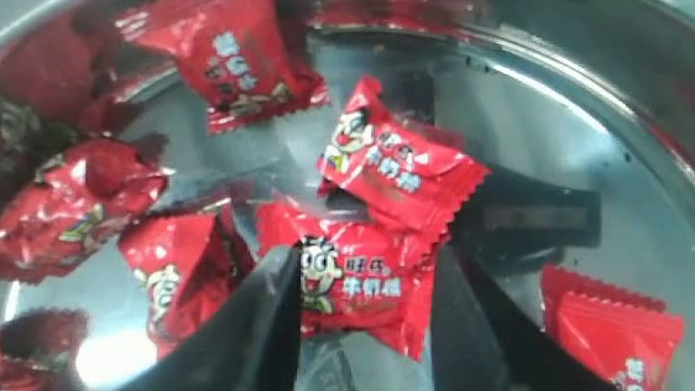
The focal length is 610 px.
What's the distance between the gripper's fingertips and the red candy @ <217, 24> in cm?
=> 5.9cm
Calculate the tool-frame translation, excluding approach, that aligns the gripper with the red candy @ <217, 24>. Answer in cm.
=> left by 2.8cm, then up by 5.1cm
